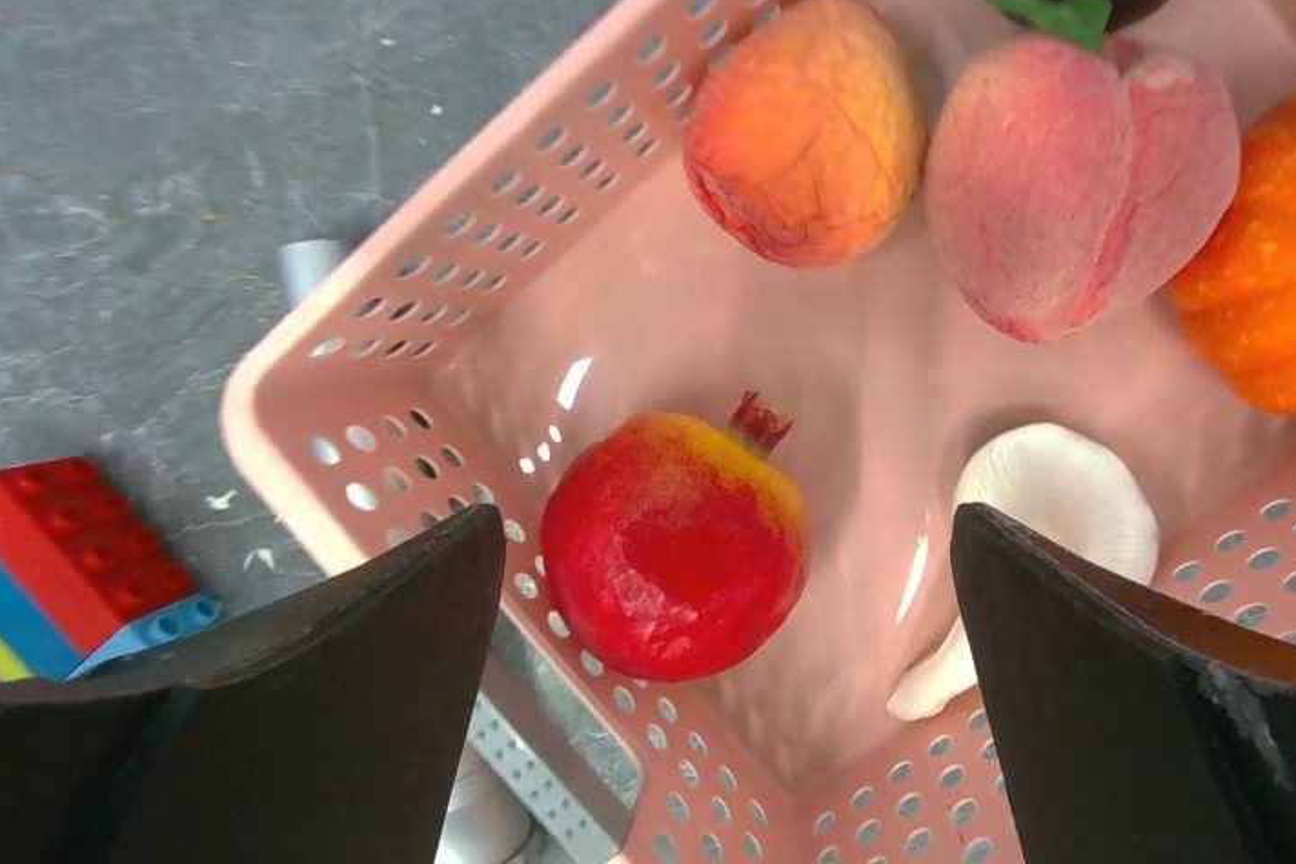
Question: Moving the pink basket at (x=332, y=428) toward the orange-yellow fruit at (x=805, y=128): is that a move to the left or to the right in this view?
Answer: Right

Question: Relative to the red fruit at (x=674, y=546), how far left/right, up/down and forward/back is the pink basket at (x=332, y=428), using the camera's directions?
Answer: Left: 3.4 in / up: 1.1 in / forward: 0.1 in

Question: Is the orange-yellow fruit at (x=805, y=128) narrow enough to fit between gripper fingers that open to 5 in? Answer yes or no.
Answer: Yes

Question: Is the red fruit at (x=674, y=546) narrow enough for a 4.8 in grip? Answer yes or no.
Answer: Yes

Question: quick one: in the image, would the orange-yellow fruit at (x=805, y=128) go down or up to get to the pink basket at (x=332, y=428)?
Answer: Down

